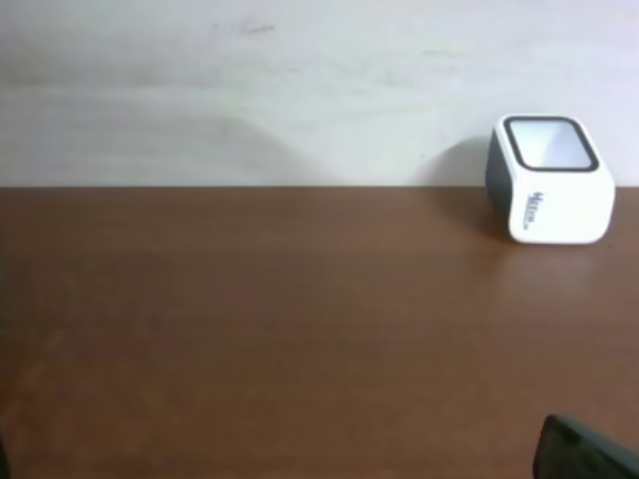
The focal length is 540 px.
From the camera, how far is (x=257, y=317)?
40.6 centimetres

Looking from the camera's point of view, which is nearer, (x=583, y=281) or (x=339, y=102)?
(x=583, y=281)

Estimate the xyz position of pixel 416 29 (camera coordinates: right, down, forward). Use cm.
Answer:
(9.5, -21.0, 55.8)

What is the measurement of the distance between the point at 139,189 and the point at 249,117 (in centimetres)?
15.2

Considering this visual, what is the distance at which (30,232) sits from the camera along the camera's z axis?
516 millimetres

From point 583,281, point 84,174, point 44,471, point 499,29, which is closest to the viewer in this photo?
point 44,471

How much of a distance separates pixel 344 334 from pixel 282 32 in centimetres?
32.6

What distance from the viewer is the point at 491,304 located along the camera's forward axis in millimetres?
432

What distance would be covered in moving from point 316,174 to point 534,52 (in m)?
0.256

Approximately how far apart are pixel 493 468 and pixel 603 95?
1.502ft

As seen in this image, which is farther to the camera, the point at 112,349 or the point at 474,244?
the point at 474,244

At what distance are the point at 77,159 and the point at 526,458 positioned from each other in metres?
0.537

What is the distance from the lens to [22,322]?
0.389 metres

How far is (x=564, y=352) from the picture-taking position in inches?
15.00

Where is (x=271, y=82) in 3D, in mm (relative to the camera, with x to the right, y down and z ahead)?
(-53, -165, 576)

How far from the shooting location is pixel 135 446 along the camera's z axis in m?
0.294

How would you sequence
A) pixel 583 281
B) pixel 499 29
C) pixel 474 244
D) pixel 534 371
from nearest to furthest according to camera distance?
pixel 534 371
pixel 583 281
pixel 474 244
pixel 499 29

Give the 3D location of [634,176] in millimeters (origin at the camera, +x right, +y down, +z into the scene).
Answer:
(355, -71, 642)

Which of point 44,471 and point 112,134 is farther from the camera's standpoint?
point 112,134

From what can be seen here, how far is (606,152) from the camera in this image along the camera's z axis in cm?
62.7

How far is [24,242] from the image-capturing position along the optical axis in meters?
0.499

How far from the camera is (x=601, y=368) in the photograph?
0.369 meters

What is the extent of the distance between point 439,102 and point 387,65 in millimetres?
69
